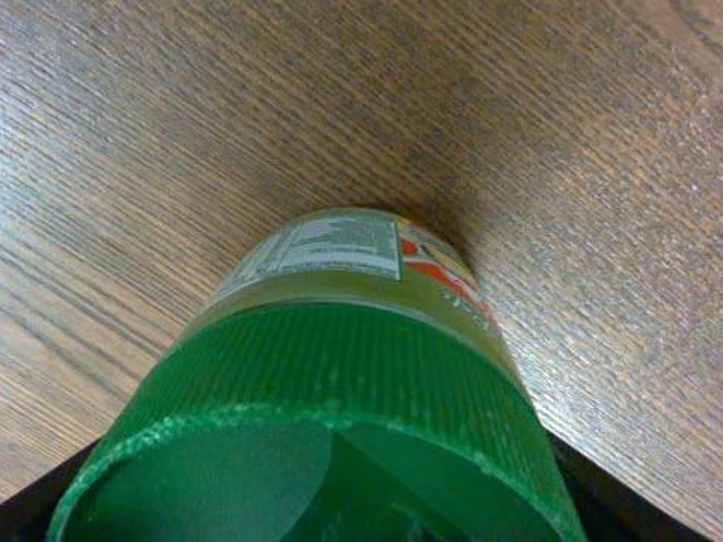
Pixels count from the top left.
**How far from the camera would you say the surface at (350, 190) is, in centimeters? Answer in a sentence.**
The surface at (350, 190) has a depth from the camera of 12.3 cm.

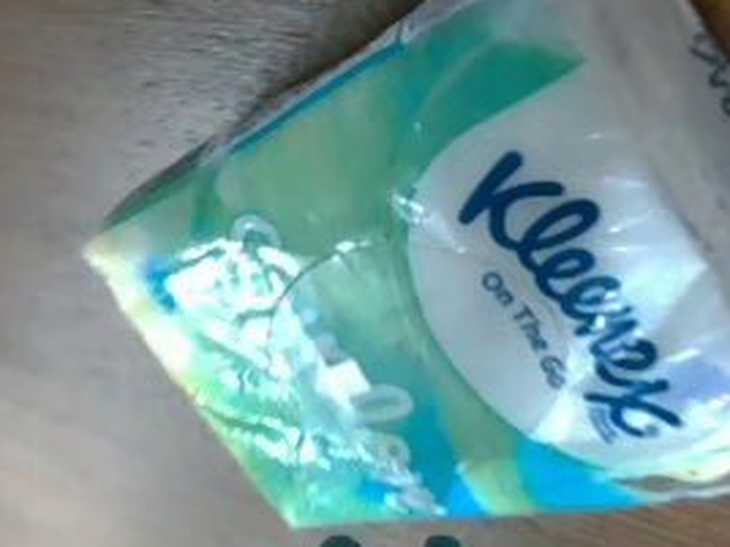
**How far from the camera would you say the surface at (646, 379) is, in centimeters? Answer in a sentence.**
The surface at (646, 379) has a depth from the camera of 8.2 cm.

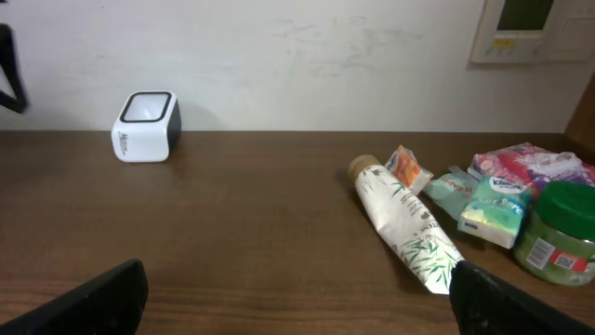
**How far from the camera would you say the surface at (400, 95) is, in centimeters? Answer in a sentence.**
The surface at (400, 95) has a depth from the camera of 59.9 cm.

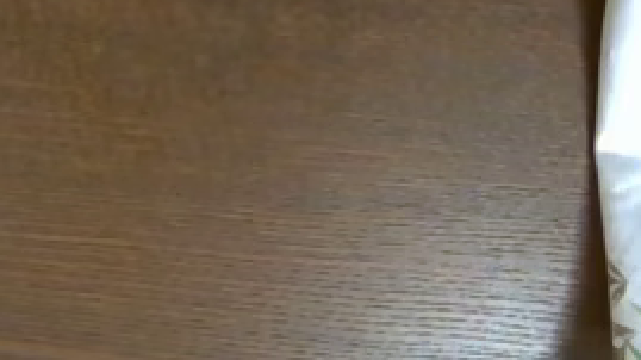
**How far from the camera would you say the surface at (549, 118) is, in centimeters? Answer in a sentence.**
The surface at (549, 118) has a depth from the camera of 23.0 cm.

